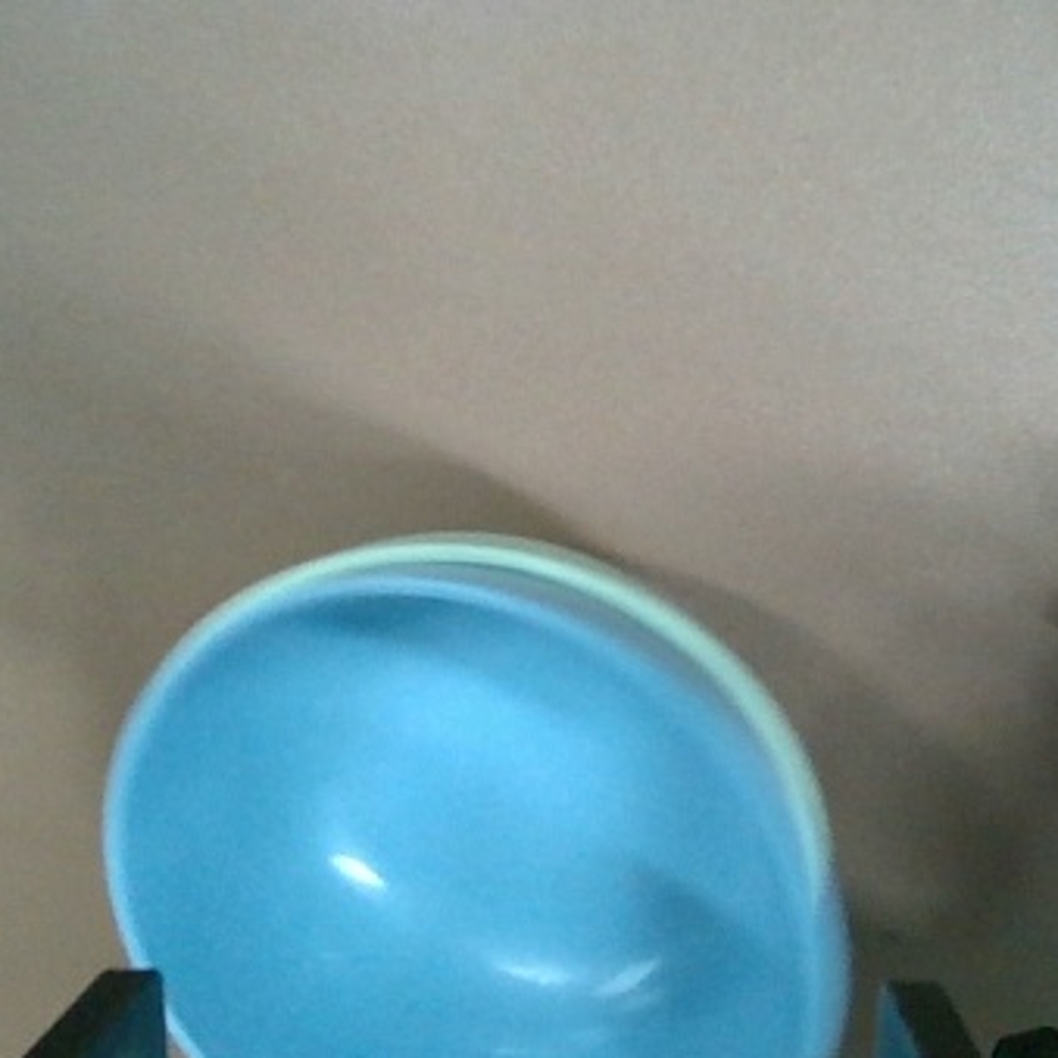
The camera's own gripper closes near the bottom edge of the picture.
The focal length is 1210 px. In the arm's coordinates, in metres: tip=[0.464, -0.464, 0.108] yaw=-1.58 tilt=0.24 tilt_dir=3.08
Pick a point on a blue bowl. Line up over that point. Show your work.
Blue bowl: pixel (469, 853)
Spot straight below the gripper: (555, 728)
Gap right in the image ~ -0.020 m
Gap up in the image ~ -0.029 m
Image right, in the arm's axes = (cos(yaw), sin(yaw)) = (cos(-1.58), sin(-1.58)) = (-0.009, -1.000)
Image up, in the arm's axes = (-sin(yaw), cos(yaw)) = (1.000, -0.009)
Move = gap right * image right + gap up * image up = -0.020 * (-0.009, -1.000) + (-0.029) * (1.000, -0.009) = (-0.029, 0.020) m
Goal = tip + move = (0.464, -0.464) + (-0.029, 0.020) = (0.435, -0.444) m
Length of the move = sqrt((-0.029)**2 + 0.020**2) = 0.035 m
Already lined up (within 0.02 m)? 0.035 >= 0.02, so no
